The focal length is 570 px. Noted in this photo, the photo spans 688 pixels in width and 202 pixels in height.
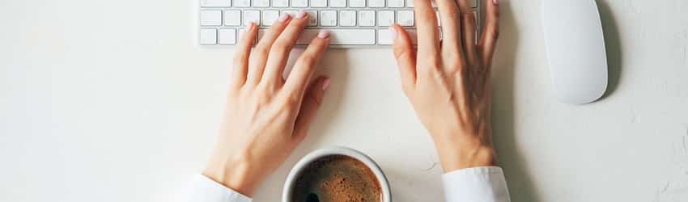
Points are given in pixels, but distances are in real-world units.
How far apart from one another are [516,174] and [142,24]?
0.51m

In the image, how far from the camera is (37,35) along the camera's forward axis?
2.38 ft

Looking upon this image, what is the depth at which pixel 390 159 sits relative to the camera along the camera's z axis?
0.71 meters

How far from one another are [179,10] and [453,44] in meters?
0.35

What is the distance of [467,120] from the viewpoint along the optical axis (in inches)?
27.3

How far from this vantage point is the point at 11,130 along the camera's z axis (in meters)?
0.72

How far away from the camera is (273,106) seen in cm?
69

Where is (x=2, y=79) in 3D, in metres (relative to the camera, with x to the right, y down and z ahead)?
(-0.44, -0.03, 0.72)

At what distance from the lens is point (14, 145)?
2.37 ft

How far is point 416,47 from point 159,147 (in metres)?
0.35

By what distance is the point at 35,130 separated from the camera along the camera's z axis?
0.72m

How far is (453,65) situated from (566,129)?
6.6 inches

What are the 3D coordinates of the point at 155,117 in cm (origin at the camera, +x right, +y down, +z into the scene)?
(-24, 2, 72)

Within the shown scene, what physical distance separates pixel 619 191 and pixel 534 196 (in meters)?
0.11

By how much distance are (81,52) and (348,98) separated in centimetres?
35

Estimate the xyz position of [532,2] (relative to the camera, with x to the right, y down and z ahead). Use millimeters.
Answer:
(240, -126, 718)

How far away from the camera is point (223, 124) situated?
0.70 metres

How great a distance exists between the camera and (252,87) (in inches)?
27.5
